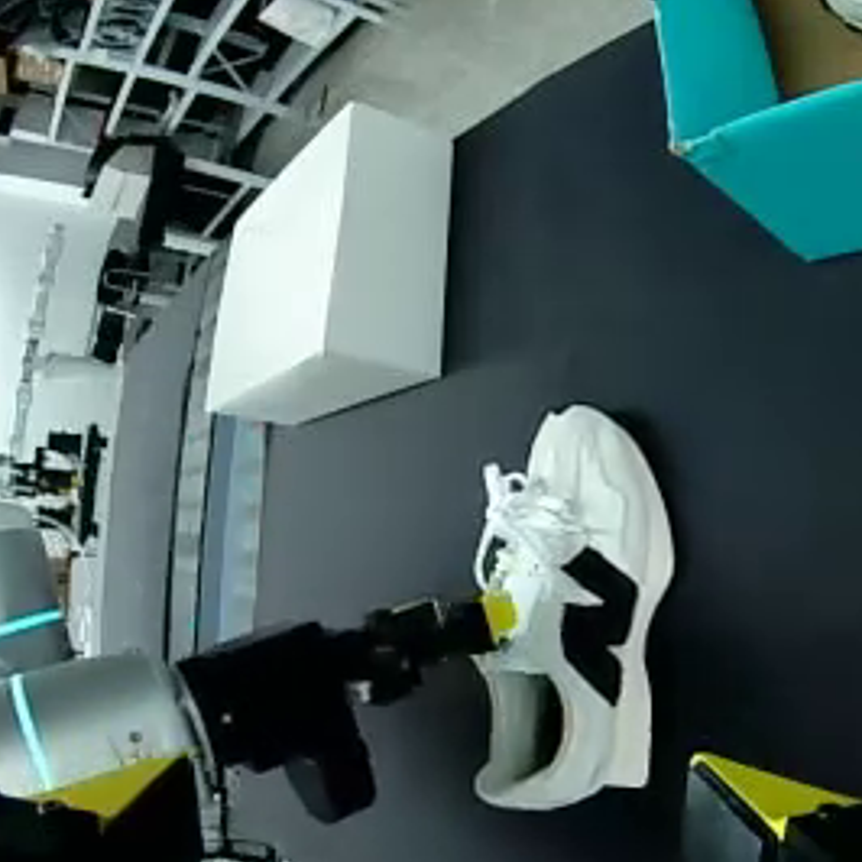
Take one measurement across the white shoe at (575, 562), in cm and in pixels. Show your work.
Actual size ~ 27.0 cm
Edges: (575, 409), (575, 798)
Apparent size = 798 - 409 = 389 px
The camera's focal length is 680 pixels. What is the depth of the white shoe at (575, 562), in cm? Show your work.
Distance from the camera = focal length * actual size / apparent size = 680 * 27.0 / 389 = 47.2 cm
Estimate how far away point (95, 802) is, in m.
0.081
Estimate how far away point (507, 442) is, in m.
0.615
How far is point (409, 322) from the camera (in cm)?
68.2
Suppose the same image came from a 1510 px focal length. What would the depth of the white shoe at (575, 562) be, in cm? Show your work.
Distance from the camera = focal length * actual size / apparent size = 1510 * 27.0 / 389 = 104.8 cm
